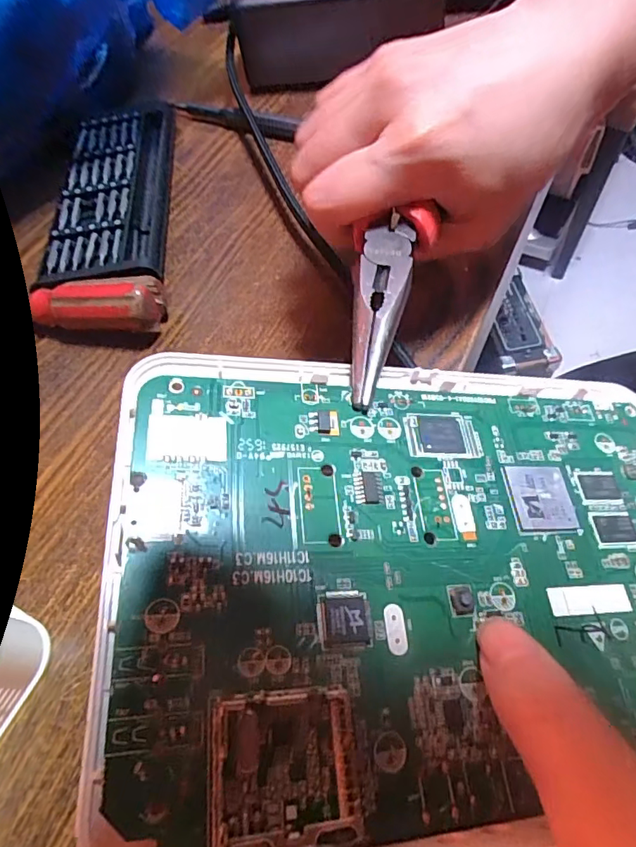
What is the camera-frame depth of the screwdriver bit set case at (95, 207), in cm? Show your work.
Edge pixels: (167, 105), (34, 288)
Actual size across the view ≈ 12.9 cm
Size in the image = √((167 − 34)² + (288 − 105)²) = 226 px
Focal length ≈ 510 px
Distance from the camera = focal length × actual size / size in the image = 510 × 12.9 / 226 = 29.1 cm
